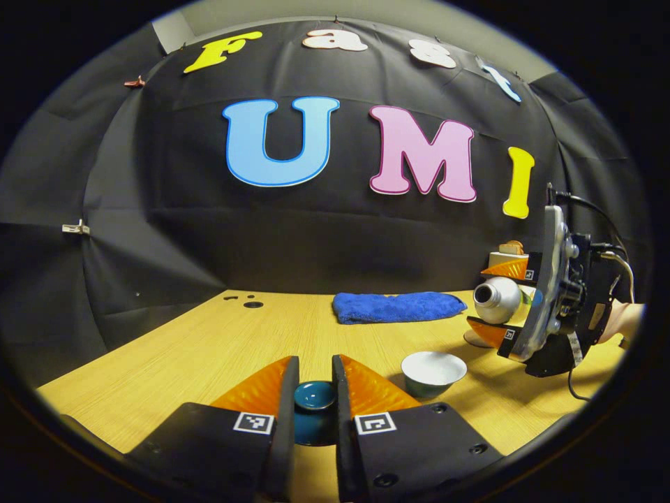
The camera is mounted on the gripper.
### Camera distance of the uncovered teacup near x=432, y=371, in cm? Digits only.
21.2

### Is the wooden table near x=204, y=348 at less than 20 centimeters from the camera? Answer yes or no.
no

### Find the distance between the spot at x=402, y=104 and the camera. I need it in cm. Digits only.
53.6

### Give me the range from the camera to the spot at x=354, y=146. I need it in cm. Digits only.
55.4

